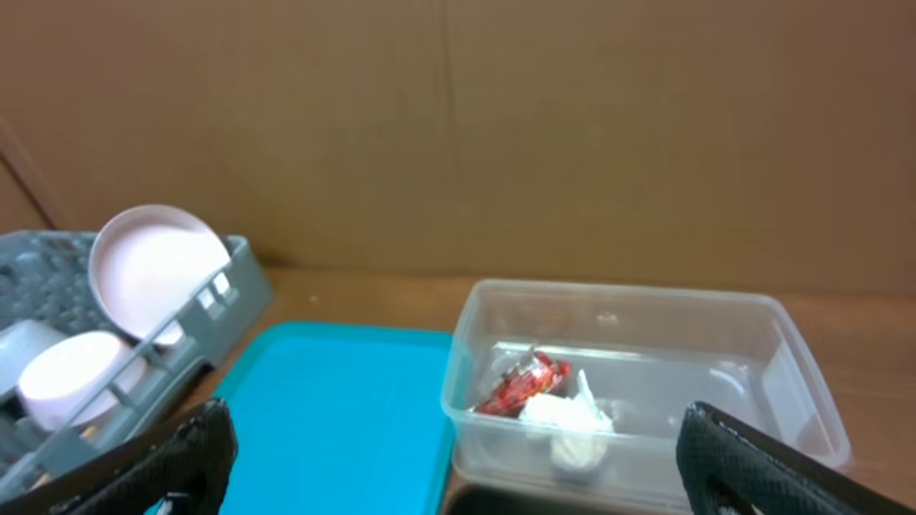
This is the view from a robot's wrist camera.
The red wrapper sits 518 mm from the camera.
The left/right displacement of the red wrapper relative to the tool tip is 92 mm to the right.
